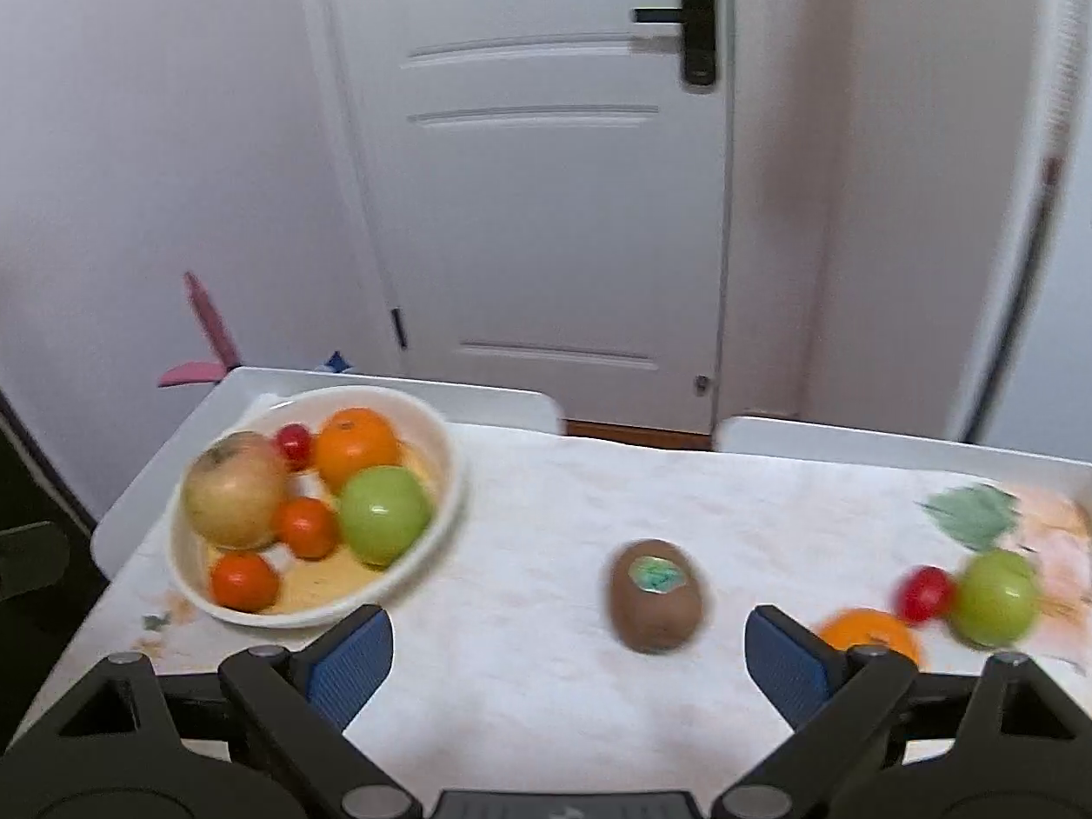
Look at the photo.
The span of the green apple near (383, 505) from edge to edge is 5 cm.
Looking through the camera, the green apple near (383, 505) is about 34 cm away.
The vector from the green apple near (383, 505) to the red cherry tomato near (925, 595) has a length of 29 cm.
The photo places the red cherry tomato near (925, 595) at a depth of 30 cm.
